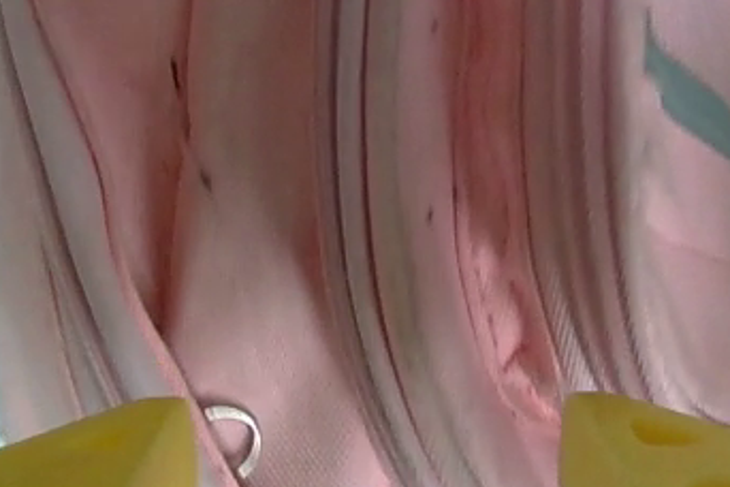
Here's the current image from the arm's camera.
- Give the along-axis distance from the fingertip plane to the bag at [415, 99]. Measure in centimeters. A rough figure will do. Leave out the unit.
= 4
